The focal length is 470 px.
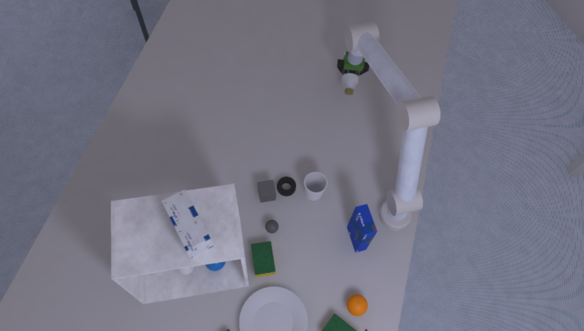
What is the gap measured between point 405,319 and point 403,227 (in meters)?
0.909

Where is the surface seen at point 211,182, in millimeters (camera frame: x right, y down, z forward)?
(-269, 56, 1575)

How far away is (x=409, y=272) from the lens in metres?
2.332

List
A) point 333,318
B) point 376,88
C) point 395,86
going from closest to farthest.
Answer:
point 395,86 < point 333,318 < point 376,88

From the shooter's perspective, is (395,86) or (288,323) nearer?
(395,86)

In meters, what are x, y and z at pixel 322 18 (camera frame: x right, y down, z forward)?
(0.124, -0.593, 1.921)

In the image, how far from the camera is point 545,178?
8.526 feet

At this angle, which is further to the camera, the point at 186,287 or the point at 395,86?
the point at 186,287

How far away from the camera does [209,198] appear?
3.975ft

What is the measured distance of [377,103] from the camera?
1746mm

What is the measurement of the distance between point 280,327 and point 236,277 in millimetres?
195

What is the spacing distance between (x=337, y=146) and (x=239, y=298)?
60.9 cm

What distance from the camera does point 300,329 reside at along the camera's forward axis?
4.475 feet

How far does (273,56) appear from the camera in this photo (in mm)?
1825

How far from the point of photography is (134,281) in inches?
50.77

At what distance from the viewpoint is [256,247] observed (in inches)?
56.89

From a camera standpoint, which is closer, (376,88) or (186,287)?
(186,287)

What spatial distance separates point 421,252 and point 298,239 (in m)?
1.105

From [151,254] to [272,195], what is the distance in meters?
0.479

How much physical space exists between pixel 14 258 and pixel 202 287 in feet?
4.549

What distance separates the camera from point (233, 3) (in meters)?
1.938

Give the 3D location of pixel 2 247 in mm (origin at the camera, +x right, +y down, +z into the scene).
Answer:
(-1408, 400, 2305)

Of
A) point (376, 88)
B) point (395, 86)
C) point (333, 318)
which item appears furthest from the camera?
point (376, 88)
